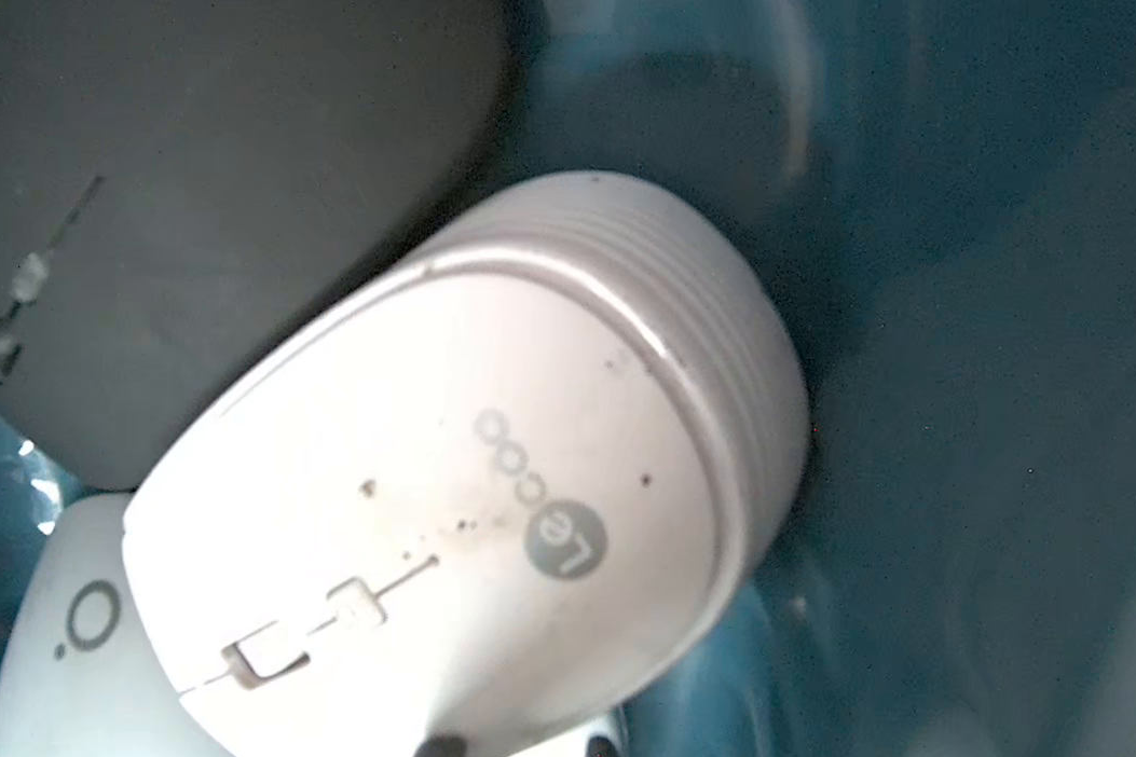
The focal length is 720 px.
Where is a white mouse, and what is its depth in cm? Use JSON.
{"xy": [452, 525], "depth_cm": 8.3}
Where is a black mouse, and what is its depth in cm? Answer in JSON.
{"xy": [215, 94], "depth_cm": 9.1}
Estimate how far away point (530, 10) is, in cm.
9.6
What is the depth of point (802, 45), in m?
0.089
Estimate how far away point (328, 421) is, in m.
0.087
